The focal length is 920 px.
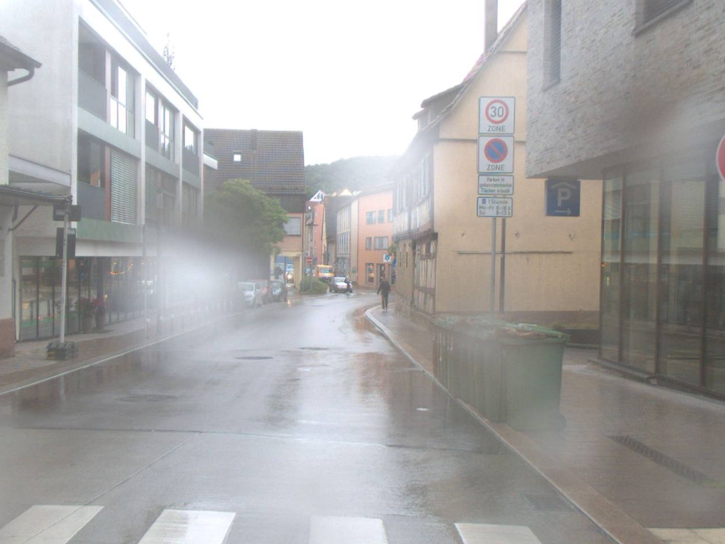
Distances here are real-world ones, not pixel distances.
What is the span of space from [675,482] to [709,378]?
598 cm

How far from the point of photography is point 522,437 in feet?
32.8

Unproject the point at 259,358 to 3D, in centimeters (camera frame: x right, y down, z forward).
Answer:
(-220, 175, 1957)

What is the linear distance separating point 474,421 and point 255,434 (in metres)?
3.78

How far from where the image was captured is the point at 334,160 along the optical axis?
49.8ft

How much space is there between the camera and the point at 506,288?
30.5 meters

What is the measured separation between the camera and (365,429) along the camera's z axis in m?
10.4

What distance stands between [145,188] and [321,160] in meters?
19.6

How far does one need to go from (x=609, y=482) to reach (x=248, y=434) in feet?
12.0

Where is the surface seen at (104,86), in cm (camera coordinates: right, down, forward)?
(-797, -545, 2815)

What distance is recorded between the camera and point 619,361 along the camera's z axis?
54.9 ft

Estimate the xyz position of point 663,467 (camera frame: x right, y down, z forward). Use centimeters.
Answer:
(266, 165, 827)

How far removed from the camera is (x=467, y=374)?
42.4ft

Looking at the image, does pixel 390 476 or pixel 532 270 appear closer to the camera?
pixel 390 476

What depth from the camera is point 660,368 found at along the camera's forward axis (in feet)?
48.9

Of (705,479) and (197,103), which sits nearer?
(705,479)

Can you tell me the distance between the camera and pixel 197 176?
155 feet

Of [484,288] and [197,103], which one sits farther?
[197,103]

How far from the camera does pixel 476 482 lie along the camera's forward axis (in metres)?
7.68

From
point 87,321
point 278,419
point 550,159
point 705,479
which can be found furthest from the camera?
point 87,321

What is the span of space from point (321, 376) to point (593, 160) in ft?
19.5

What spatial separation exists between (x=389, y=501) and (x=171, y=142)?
35537 millimetres

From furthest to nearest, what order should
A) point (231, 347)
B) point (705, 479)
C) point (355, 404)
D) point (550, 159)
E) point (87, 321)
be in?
point (87, 321) → point (231, 347) → point (550, 159) → point (355, 404) → point (705, 479)
